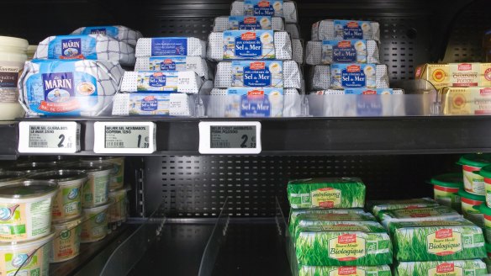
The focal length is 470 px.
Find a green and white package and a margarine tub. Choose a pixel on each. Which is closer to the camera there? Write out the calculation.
Green and white package: at (343, 245), depth ≈ 62.5 cm
Margarine tub: at (65, 192), depth ≈ 70.7 cm
Comparison: 62.5 < 70.7
Answer: green and white package
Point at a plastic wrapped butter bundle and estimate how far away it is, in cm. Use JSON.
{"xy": [68, 87], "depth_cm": 64.2}
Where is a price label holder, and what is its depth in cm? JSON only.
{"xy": [229, 137], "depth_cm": 56.7}
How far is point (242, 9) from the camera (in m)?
0.851
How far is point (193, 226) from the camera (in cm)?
88.0
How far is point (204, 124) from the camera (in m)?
0.570
